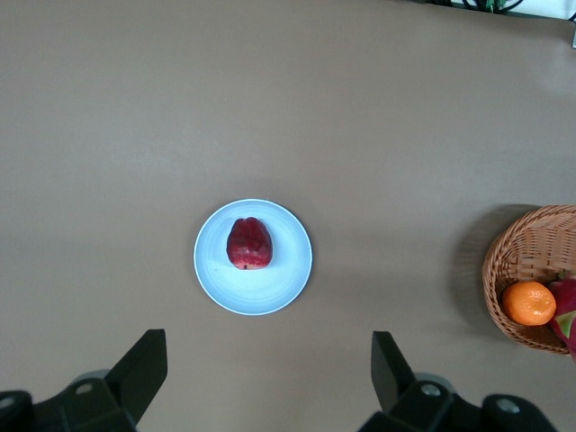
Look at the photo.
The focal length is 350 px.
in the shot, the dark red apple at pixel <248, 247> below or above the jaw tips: above
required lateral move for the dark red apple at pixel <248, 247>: left
